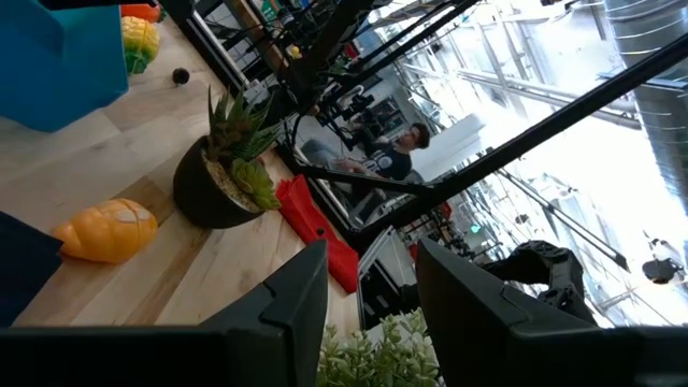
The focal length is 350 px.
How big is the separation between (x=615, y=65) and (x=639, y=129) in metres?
0.60

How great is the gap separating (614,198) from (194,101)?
420.9 cm

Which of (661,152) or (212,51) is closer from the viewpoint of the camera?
(212,51)

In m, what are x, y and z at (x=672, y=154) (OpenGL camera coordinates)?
(2.273, 0.294, -2.401)

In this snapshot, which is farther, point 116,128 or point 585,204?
point 585,204

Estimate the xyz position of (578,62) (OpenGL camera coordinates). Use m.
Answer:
(2.235, 1.282, -3.309)

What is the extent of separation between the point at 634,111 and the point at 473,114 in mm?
1686

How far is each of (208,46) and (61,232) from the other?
22.46 inches

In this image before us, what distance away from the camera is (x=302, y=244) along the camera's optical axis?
612mm

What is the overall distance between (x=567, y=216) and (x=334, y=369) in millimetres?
4749

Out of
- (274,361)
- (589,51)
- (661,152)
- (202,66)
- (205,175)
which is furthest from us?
(589,51)

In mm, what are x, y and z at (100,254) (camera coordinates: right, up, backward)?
(-166, -39, -233)

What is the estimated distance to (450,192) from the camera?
0.81 m

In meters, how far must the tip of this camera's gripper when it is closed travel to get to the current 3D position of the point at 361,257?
0.77

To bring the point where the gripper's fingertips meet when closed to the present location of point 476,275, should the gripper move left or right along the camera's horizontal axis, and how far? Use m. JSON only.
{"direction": "right", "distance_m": 0.020}

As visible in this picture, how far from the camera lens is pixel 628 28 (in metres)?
2.23

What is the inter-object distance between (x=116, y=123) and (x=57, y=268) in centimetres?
19.0

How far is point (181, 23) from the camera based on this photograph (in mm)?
657

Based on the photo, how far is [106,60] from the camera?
290 mm

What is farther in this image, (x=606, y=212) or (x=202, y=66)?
(x=606, y=212)

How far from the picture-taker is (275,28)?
1869mm

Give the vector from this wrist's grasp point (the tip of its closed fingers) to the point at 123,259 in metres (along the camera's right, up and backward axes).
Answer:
(-0.172, -0.027, -0.141)

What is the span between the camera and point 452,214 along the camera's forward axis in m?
4.46

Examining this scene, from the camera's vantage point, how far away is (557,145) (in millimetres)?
3995

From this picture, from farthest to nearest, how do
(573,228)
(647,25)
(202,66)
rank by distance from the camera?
(573,228) → (647,25) → (202,66)

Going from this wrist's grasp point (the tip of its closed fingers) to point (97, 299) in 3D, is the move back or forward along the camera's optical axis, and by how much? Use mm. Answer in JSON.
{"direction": "forward", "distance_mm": 120}

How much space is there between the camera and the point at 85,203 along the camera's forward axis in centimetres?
26.2
